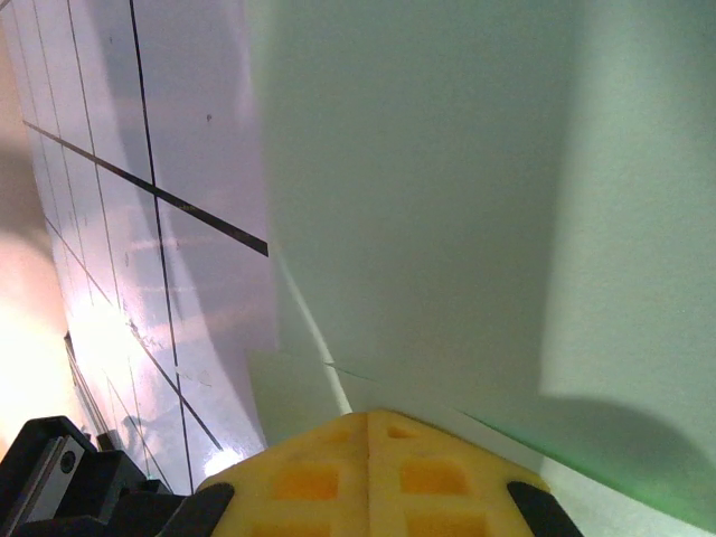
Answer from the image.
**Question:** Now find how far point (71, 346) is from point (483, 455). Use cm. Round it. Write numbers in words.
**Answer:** sixty-nine centimetres

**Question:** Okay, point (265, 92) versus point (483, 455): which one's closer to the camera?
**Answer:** point (483, 455)

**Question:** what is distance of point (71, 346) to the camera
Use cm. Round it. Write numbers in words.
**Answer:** sixty-one centimetres

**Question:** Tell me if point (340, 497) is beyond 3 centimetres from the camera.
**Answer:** yep

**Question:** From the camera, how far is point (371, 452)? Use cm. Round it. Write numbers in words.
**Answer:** seven centimetres

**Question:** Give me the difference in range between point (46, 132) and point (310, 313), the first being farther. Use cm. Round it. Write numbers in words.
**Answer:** twenty-five centimetres

